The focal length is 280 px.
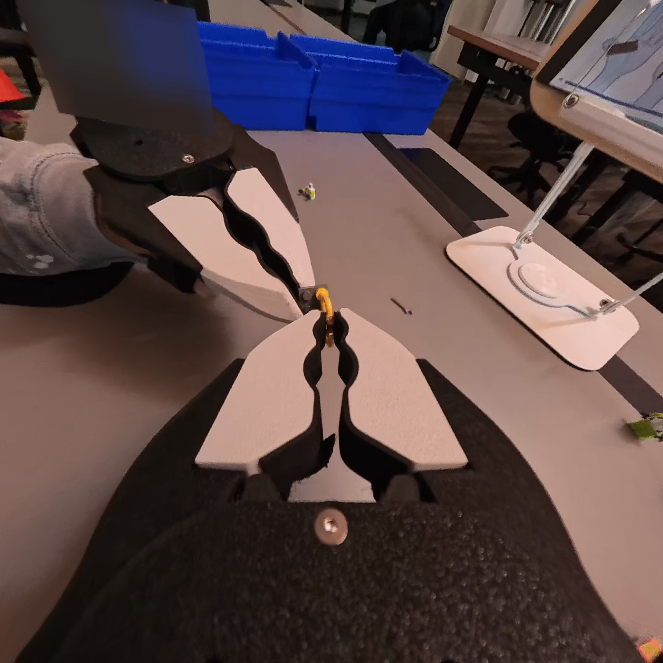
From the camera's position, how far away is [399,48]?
2910 millimetres

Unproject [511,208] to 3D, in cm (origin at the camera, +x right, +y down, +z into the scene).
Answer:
(32.4, -22.2, 50.1)

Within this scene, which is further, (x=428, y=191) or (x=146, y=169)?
(x=428, y=191)

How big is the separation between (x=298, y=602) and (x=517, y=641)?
0.030 m

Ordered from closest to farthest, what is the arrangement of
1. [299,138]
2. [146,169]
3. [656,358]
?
[146,169]
[656,358]
[299,138]

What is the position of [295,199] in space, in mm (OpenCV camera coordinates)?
(-54, -195, 410)

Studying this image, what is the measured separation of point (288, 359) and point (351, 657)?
6.9 cm

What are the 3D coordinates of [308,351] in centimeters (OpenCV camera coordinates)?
(-0.8, 0.7, 9.9)

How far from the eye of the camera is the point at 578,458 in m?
0.242

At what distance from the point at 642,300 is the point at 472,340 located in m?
0.308

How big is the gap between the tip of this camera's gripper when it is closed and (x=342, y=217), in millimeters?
301

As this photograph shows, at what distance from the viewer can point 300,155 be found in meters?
0.493

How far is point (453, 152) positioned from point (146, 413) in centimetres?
72.4

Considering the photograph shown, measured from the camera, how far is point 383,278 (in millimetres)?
339

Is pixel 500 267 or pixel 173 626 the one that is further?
pixel 500 267

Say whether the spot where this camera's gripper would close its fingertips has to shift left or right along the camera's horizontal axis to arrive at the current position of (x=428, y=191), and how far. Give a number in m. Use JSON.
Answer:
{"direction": "right", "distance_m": 0.170}

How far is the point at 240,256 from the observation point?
0.141 metres

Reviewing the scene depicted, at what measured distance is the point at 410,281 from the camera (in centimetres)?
34.4

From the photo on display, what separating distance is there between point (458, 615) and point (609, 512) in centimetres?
28.9

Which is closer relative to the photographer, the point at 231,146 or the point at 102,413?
the point at 231,146

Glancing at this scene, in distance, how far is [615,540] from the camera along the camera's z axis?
0.208 meters

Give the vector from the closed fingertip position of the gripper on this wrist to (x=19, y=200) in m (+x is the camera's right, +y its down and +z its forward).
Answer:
(-0.214, -0.081, 0.047)

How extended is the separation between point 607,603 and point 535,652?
256mm

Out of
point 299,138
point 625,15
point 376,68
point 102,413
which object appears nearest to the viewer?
point 102,413

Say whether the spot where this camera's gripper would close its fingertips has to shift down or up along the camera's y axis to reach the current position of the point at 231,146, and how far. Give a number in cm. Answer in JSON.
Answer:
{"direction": "up", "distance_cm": 9.5}

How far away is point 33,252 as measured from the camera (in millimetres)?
208

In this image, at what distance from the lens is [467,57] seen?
1692 millimetres
